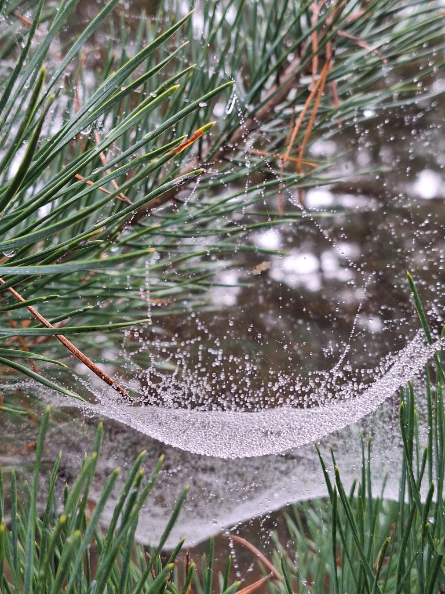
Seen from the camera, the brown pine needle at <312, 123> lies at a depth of 227 mm.
